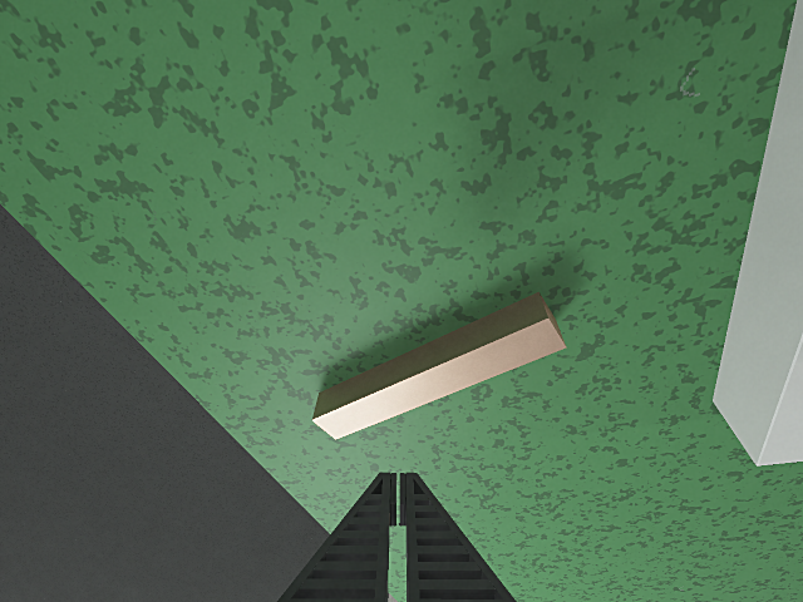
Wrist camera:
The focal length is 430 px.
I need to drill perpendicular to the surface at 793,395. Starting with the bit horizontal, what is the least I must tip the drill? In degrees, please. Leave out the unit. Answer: 90
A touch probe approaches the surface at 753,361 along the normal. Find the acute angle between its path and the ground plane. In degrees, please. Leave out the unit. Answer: 0
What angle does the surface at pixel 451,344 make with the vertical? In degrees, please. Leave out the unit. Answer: 0
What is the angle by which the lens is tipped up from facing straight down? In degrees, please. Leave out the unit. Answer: 37
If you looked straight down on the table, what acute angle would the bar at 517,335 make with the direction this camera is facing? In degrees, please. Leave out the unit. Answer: 52
